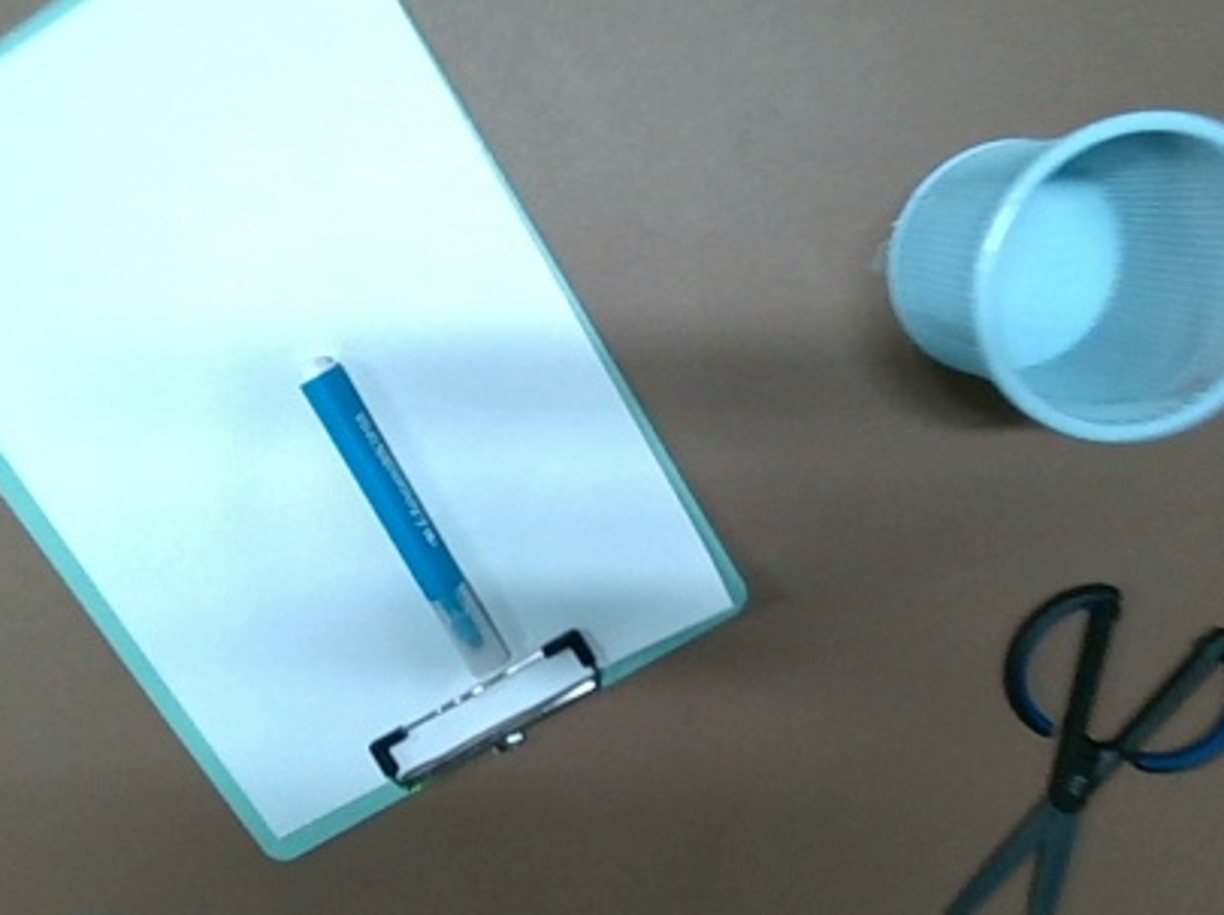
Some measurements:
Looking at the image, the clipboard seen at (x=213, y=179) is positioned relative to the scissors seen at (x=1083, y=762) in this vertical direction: up.
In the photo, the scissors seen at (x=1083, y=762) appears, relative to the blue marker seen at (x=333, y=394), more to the right.
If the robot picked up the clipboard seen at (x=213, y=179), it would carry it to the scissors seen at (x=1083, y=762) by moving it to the right in the frame.
